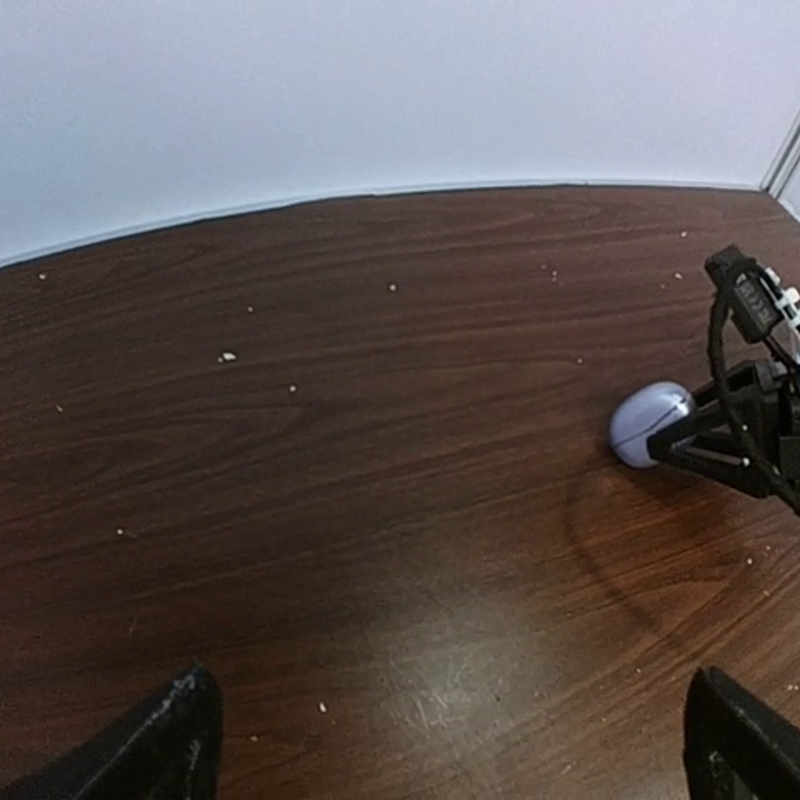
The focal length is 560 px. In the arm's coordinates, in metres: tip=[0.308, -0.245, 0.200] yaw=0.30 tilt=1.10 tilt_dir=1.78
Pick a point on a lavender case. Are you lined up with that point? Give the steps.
Lavender case: pixel (650, 422)
Spot straight below the gripper: (390, 758)
Offset right in the image: about 0.152 m
Offset up in the image: about 0.195 m
Image right, in the arm's axes = (cos(yaw), sin(yaw)) = (cos(0.30), sin(0.30)) = (0.955, 0.296)
Image up, in the arm's axes = (-sin(yaw), cos(yaw)) = (-0.296, 0.955)
Move = offset right * image right + offset up * image up = 0.152 * (0.955, 0.296) + 0.195 * (-0.296, 0.955) = (0.087, 0.231) m
Target = tip + move = (0.308, -0.245) + (0.087, 0.231) = (0.395, -0.014) m
Distance to move = sqrt(0.087^2 + 0.231^2) = 0.247 m
Lined up (within 0.02 m)? 0.247 >= 0.02, so no
